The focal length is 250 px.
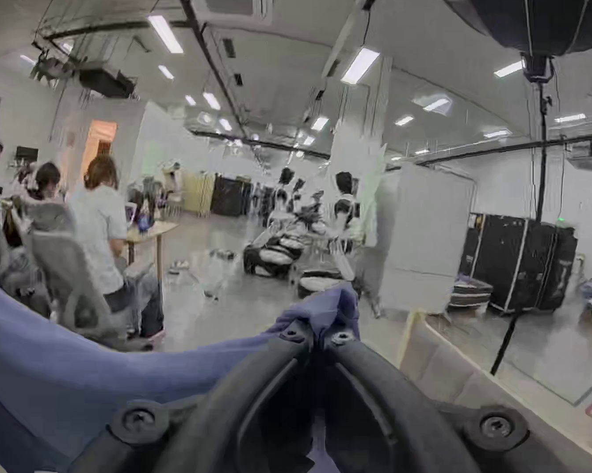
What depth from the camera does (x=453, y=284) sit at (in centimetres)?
262.4

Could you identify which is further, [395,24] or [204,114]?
[204,114]

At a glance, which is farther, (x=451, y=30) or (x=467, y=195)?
(x=451, y=30)

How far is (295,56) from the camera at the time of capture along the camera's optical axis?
513.6 cm

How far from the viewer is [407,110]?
18.802 feet

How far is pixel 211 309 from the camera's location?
2245 mm

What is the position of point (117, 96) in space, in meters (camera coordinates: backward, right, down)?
(-4.982, -4.934, -3.532)

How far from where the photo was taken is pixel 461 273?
142.11 inches

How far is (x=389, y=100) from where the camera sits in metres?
5.585

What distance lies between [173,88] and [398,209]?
7260 mm

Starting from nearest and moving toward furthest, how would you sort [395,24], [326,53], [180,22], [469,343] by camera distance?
1. [469,343]
2. [180,22]
3. [395,24]
4. [326,53]

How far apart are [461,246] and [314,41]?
5.161m

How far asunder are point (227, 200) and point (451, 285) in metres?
6.084

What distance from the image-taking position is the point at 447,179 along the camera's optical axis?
7.987 feet

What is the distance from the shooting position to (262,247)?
3.581 m

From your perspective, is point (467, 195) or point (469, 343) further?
point (467, 195)

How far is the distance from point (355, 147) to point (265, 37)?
3.437 m

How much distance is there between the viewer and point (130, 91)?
16.675 ft

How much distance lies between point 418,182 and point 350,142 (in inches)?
125.86

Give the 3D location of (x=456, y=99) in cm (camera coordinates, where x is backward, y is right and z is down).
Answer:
(-531.7, 445.2, -378.8)

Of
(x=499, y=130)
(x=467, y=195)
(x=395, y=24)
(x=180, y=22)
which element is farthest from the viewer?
(x=499, y=130)

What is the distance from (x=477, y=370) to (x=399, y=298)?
2.393 m

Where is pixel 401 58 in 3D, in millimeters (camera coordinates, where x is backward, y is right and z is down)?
(-4484, 2367, -4110)
